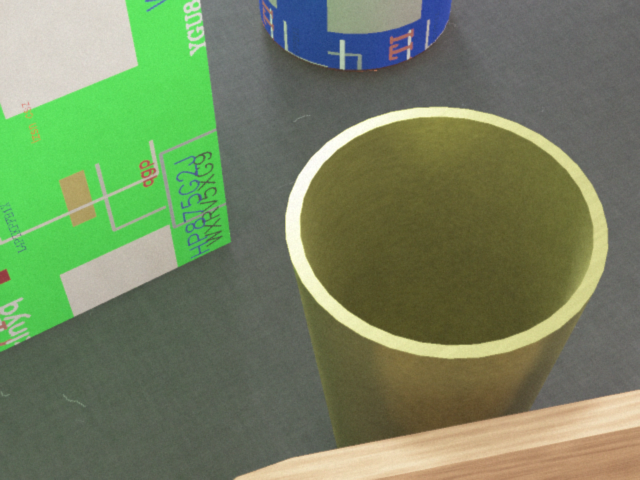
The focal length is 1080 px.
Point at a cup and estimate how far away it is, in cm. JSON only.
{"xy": [440, 268], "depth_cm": 29.4}
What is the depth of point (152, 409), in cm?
31.9
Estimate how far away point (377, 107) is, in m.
0.394
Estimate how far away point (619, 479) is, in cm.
24.0
